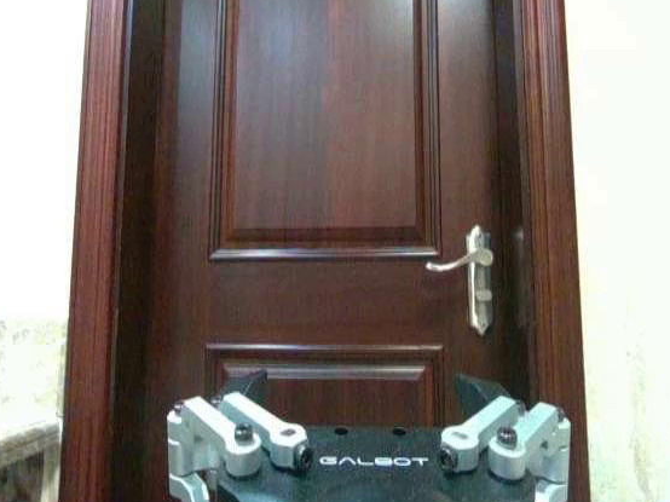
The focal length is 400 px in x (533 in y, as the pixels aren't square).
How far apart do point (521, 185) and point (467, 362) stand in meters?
0.24

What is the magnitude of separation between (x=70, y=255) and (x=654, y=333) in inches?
36.46

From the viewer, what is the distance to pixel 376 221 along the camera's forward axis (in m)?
0.72

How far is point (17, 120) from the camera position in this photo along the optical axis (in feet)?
2.27

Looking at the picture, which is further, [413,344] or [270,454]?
[413,344]

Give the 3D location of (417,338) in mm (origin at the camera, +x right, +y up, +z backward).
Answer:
(147, -116, -691)

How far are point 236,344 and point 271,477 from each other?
24.30 inches

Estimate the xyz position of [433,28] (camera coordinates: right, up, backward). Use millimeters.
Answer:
(188, 319, -743)

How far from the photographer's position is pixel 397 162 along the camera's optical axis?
72.6cm

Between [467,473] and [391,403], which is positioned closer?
[467,473]

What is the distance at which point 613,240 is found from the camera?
1.934 feet

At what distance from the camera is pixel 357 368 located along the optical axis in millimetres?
697

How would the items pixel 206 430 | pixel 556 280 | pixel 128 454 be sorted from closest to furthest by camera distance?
pixel 206 430
pixel 556 280
pixel 128 454

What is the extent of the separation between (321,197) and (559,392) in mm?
455

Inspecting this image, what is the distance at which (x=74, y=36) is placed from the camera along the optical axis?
703 mm

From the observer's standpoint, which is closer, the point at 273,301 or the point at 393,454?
the point at 393,454

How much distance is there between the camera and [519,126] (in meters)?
0.63

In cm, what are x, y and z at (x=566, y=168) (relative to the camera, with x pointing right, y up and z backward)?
(35.6, 9.5, -59.3)

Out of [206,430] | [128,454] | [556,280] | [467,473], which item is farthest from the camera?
[128,454]

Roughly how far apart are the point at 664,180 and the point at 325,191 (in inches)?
21.42

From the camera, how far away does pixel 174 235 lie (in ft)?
2.44

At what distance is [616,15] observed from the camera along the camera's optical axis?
0.62 meters

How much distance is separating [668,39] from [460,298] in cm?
44.8
